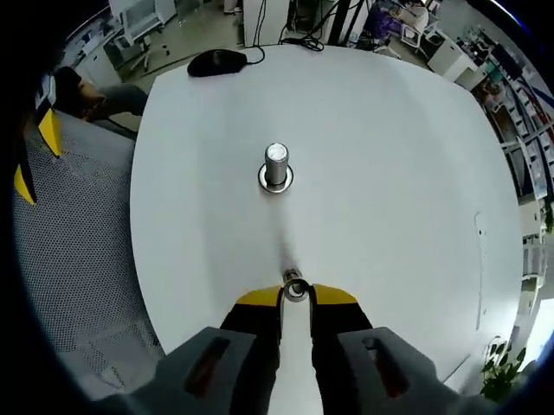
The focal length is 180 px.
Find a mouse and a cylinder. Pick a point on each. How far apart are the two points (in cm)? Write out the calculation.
Mouse: pixel (212, 62), depth ~ 21.6 cm
Cylinder: pixel (275, 153), depth ~ 14.1 cm
Offset in the image plane ~ 23.0 cm
Depth offset = 21.6 - 14.1 = 7.5 cm
Distance = sqrt(offset in the image plane**2 + depth offset**2) = sqrt(23.0**2 + 7.5**2) = 24.2 cm
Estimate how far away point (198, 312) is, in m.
0.160
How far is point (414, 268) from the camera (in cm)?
19.3
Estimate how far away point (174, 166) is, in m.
0.195
